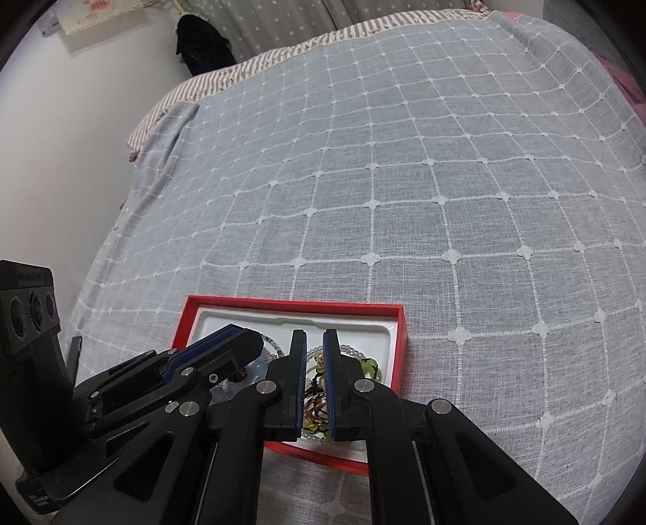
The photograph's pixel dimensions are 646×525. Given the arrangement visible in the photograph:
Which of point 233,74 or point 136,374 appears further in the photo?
point 233,74

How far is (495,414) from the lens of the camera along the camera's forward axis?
0.116 meters

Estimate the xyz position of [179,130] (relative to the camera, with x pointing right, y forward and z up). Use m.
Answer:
(-0.487, 0.668, 0.458)

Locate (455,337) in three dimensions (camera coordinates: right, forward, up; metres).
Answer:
(0.098, 0.160, -0.054)

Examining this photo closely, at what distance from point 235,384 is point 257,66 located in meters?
0.884

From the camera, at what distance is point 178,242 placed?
0.379 m

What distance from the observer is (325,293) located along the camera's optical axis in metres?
0.219

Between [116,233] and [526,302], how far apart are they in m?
0.904

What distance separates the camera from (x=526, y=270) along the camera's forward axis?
161 mm

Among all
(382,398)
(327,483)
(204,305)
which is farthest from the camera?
(204,305)

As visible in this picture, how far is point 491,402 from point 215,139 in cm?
80.2

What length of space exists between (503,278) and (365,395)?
0.558 ft

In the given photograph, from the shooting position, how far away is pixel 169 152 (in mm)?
657

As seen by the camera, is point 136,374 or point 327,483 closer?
point 136,374

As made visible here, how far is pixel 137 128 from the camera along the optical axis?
720mm

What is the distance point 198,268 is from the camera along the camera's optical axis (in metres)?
0.310

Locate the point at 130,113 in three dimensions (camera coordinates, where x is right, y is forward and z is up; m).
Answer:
(-1.469, 1.236, 1.182)

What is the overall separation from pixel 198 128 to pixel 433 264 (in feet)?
2.686

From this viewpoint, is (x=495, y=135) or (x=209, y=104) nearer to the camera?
(x=495, y=135)

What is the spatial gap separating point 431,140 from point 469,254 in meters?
0.200

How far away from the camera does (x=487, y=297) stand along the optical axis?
16.6 centimetres

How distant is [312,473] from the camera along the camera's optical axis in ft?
0.444

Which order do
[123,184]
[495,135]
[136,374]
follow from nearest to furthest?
[136,374] → [495,135] → [123,184]
